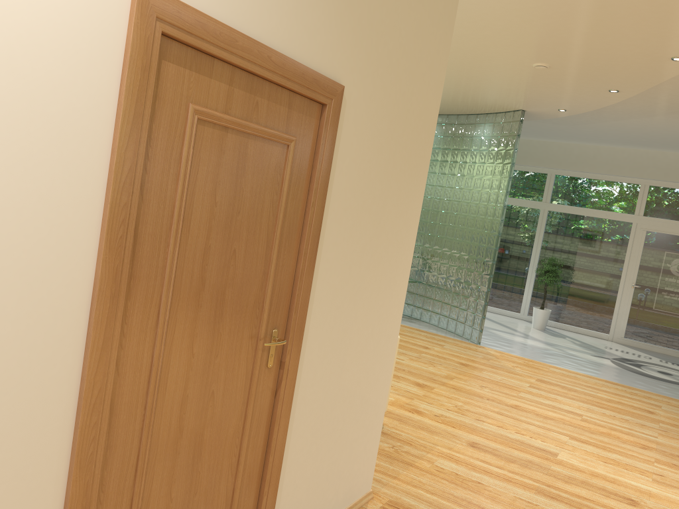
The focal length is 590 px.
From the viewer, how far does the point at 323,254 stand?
2481mm

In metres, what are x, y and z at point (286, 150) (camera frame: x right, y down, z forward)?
(-0.19, -0.38, 2.14)

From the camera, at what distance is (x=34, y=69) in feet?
4.24

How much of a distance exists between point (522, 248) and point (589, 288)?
1.45 meters

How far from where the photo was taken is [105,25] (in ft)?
4.66

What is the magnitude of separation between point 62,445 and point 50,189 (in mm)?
675

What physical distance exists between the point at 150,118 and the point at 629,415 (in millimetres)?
6036

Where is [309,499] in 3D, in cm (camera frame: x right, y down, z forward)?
(-14, 116, 279)

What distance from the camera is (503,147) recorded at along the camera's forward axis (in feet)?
27.6

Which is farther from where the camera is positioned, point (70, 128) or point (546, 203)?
point (546, 203)

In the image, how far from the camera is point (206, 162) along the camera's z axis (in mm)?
1807

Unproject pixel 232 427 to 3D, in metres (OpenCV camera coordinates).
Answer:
(-0.40, 0.64, 2.18)

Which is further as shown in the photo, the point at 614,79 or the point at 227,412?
the point at 614,79

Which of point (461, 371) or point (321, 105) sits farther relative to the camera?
point (461, 371)

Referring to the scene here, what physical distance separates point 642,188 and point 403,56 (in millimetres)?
9376

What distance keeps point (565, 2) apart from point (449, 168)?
5.14m

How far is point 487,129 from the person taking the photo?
8.78 meters

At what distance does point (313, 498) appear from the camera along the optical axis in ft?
9.25

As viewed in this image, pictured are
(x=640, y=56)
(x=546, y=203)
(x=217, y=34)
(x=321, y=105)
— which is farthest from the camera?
(x=546, y=203)

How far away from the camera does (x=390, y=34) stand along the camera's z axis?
2613mm

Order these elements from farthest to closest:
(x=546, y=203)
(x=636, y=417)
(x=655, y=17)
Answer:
1. (x=546, y=203)
2. (x=636, y=417)
3. (x=655, y=17)

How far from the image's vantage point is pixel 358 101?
2488mm

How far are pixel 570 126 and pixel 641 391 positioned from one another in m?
4.37
